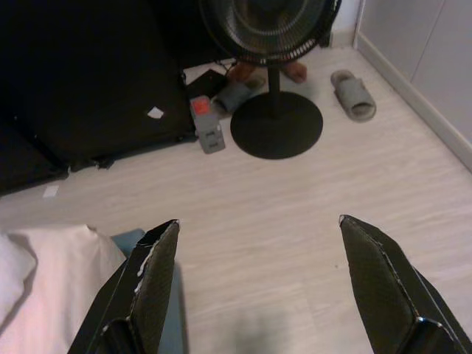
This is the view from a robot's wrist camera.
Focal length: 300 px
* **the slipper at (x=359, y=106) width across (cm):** 9.7
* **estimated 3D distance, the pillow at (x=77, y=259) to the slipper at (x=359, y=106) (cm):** 99.3
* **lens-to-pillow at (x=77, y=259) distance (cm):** 36.8
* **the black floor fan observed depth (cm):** 75.1
